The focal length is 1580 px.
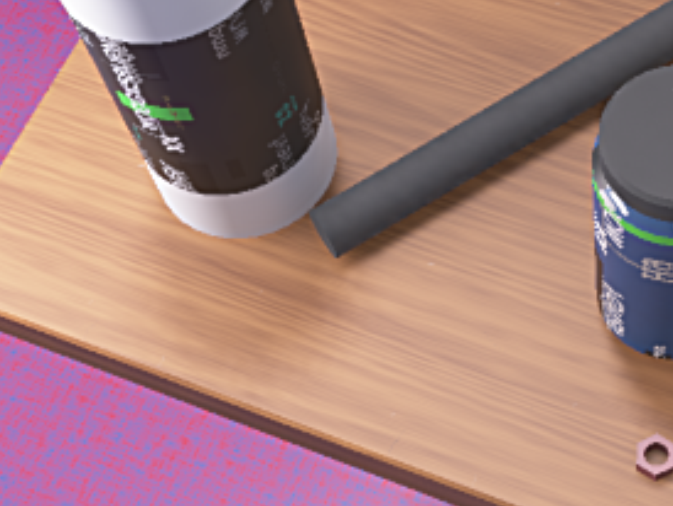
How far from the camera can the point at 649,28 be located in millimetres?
736

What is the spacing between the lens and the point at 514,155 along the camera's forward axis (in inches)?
29.30

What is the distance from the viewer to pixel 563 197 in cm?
72.9

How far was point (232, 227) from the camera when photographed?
73.8cm

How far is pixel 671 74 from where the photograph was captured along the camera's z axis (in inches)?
23.30

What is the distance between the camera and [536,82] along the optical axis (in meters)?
0.73

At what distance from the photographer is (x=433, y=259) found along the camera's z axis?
72.5cm
